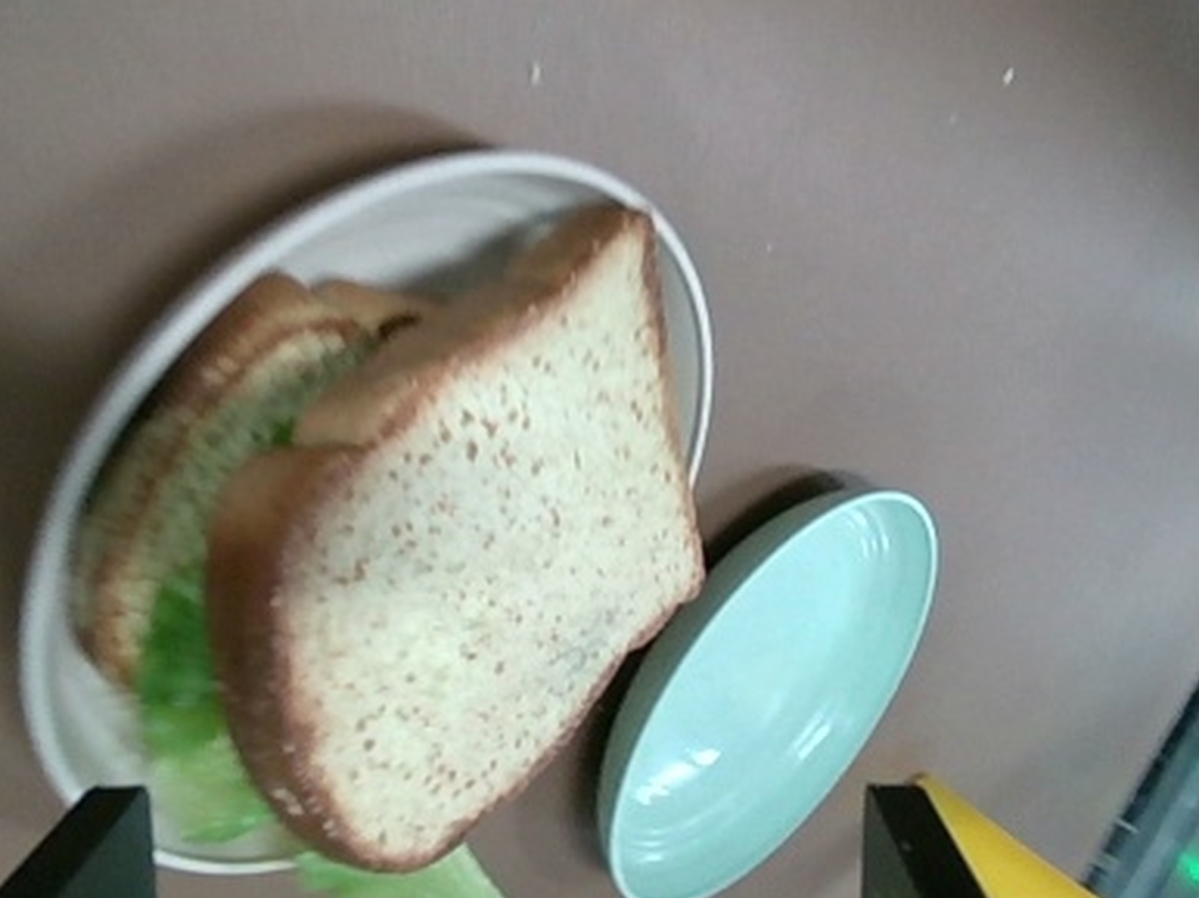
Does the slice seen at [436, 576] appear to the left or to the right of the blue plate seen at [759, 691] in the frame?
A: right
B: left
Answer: B
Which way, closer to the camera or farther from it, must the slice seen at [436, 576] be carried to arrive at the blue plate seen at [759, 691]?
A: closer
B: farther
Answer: B
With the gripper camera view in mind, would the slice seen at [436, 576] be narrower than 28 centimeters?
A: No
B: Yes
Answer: B
